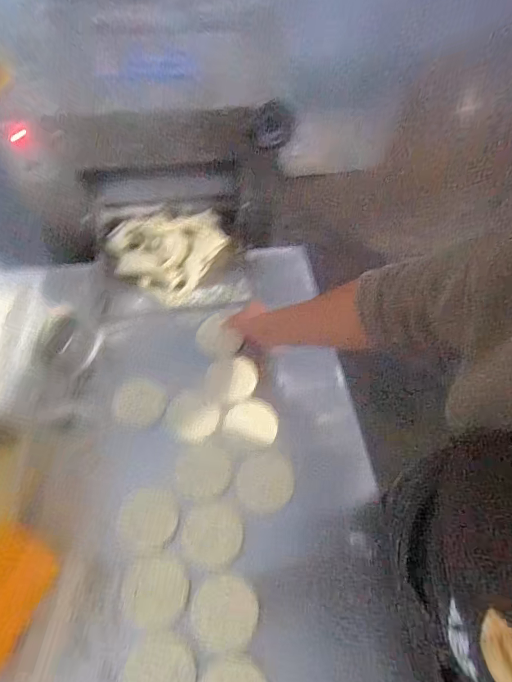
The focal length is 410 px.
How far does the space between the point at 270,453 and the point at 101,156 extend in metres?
0.749

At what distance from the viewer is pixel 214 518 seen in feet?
2.227

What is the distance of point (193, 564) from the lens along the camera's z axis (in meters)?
0.635

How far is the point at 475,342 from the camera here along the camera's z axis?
595 millimetres

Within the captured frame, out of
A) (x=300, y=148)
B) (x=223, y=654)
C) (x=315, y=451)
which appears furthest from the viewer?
(x=300, y=148)

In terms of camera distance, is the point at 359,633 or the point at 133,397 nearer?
the point at 359,633

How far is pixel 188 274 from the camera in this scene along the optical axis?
963 millimetres

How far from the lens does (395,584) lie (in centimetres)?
63.0

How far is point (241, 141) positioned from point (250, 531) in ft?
2.542

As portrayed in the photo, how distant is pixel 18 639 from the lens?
56.3 cm

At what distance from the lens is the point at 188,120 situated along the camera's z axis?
0.828 meters

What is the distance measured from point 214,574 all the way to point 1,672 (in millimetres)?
292

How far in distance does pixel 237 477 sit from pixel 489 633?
458 mm

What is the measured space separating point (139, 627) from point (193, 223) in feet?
2.558

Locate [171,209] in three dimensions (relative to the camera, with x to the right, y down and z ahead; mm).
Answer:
(-234, -364, 1143)

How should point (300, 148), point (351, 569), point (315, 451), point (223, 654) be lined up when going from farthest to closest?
point (300, 148)
point (315, 451)
point (351, 569)
point (223, 654)

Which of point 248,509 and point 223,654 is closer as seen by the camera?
point 223,654

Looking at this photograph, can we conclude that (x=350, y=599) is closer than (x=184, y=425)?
Yes

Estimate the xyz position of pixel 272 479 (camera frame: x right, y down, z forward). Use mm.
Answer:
(29, 242, 721)

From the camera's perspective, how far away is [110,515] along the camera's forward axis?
0.668 m

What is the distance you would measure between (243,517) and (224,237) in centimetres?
64.6

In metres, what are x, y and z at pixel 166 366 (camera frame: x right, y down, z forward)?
(-0.182, 0.052, 0.839)

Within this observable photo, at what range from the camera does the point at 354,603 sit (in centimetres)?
63.0
